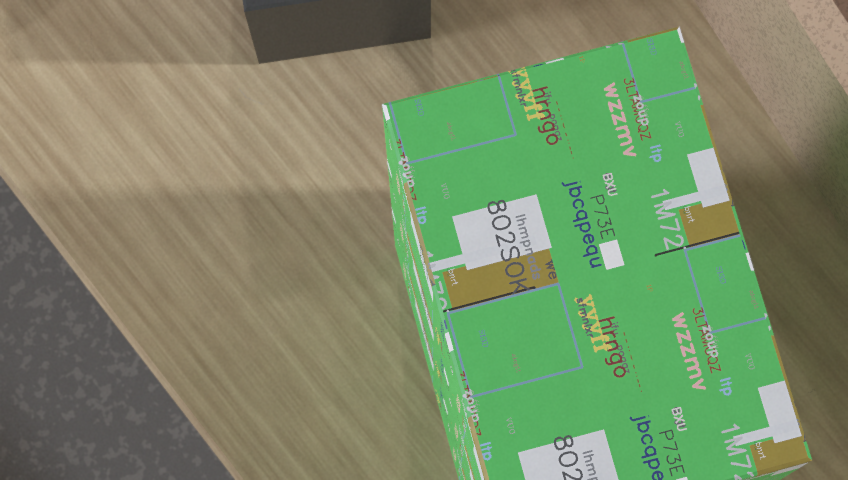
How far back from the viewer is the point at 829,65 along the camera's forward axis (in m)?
0.56

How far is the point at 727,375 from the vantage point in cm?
46.2

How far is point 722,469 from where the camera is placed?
45.8cm

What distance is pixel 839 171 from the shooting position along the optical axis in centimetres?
60.2

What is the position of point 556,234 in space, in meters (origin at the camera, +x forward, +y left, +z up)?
(0.469, -0.029, 0.001)

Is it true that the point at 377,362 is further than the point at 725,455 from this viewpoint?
Yes

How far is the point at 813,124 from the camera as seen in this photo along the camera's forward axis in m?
0.60

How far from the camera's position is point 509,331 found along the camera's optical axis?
465 millimetres

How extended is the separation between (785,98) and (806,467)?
0.347 feet

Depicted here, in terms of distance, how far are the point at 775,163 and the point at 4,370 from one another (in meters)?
1.01

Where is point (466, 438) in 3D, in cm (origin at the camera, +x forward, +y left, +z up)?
(49.6, -1.0, -4.6)

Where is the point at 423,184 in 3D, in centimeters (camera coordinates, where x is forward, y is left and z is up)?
(47.1, 0.0, 1.2)

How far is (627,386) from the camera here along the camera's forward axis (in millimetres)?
462

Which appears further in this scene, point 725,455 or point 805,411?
point 805,411

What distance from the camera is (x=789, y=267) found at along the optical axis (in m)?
0.63

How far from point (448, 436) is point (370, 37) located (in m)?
0.12

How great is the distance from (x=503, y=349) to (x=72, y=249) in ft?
0.68

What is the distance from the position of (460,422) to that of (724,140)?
169 millimetres

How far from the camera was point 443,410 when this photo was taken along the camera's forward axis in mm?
591

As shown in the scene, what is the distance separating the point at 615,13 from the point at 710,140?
17.6 centimetres
